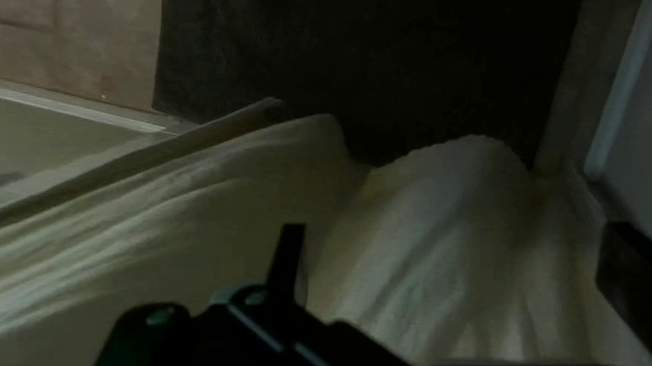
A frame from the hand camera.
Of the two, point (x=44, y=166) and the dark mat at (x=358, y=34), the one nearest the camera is point (x=44, y=166).
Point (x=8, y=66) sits 135 cm from the camera.
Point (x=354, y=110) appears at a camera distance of 119 cm.
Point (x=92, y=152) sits 103 cm from the camera.
